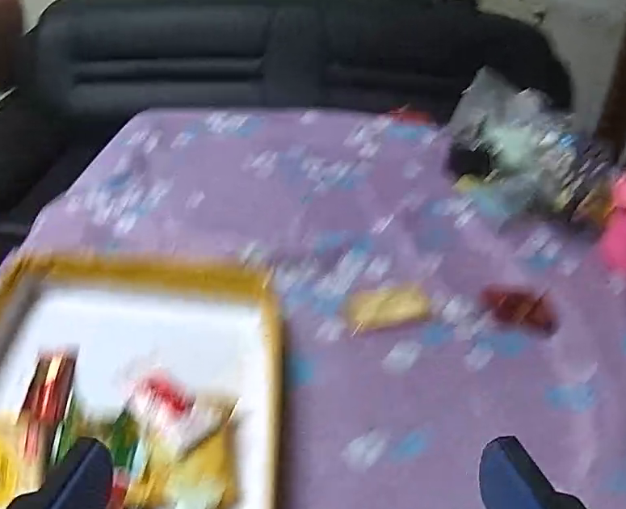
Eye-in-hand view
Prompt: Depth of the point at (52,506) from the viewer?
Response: Its depth is about 72 mm.

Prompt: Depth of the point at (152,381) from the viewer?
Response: Its depth is about 301 mm.

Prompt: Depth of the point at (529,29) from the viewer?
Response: Its depth is about 1491 mm.

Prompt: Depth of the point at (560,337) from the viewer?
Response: Its depth is about 430 mm.

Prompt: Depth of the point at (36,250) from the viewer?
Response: Its depth is about 453 mm.

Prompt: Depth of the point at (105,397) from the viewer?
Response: Its depth is about 327 mm.

